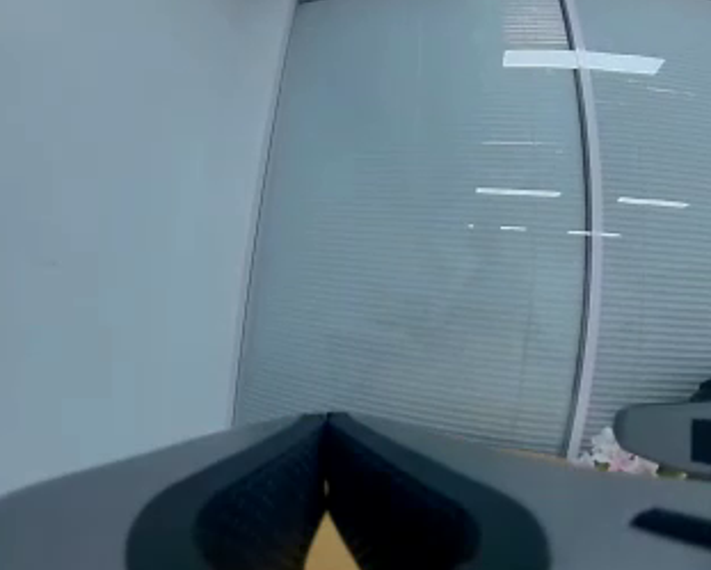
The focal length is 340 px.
Q1. I'm wondering how far the surface at x=252, y=95 is from the surface at x=81, y=339.
A) 1.843 m
B) 0.974 m
C) 0.515 m
D) 0.272 m
A1. B

Q2. I'm wondering how far the surface at x=600, y=83 is from the surface at x=181, y=220.
A) 0.475 m
B) 1.390 m
C) 0.972 m
D) 0.679 m
A2. B

Q3. I'm wondering how far the surface at x=508, y=388 is from the surface at x=220, y=232.
A) 0.999 m
B) 0.471 m
A3. A

